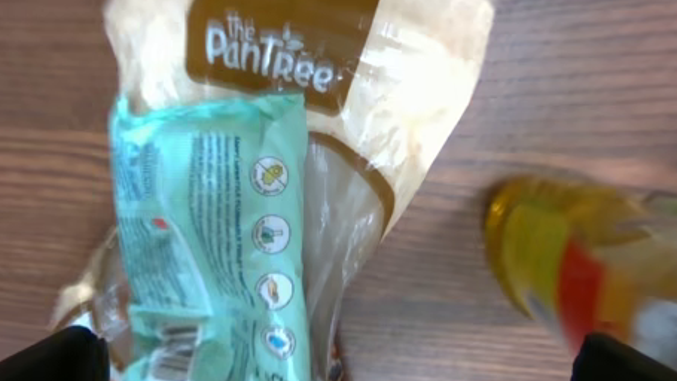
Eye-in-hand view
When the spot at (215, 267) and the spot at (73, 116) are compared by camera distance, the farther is the spot at (73, 116).
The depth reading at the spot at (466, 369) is 9.2 inches.
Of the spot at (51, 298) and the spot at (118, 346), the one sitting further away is the spot at (51, 298).
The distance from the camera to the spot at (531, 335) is 9.1 inches.
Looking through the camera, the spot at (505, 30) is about 8.3 inches away.
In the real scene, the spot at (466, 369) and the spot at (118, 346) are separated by 6.2 inches, point to point.
